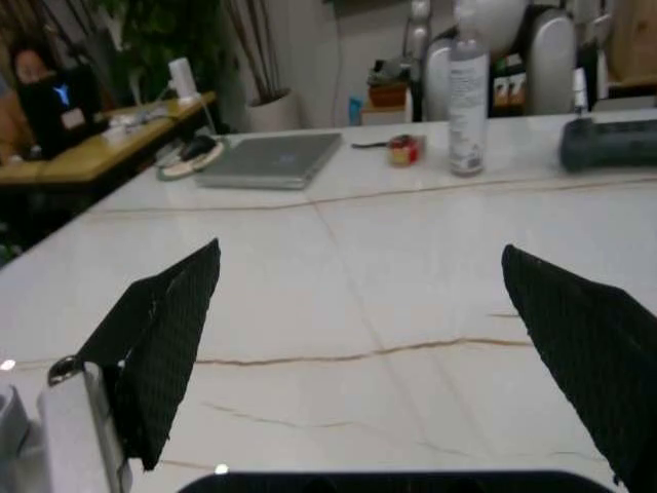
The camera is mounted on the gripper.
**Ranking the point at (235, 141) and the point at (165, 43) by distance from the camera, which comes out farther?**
point at (165, 43)

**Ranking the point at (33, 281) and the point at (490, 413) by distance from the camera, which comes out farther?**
point at (33, 281)

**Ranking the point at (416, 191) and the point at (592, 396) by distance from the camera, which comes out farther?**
point at (416, 191)

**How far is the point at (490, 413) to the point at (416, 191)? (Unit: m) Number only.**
0.320

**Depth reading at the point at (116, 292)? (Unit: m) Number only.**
0.561

